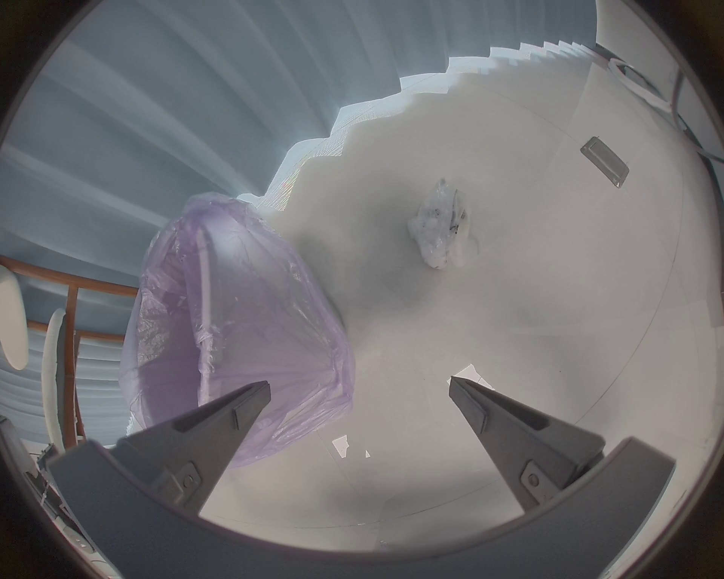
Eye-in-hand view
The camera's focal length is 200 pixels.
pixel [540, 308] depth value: 22.1 cm
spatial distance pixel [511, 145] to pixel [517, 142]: 2.0 cm
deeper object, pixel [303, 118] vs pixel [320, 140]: pixel [320, 140]
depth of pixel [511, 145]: 27.7 cm
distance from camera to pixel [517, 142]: 27.2 cm
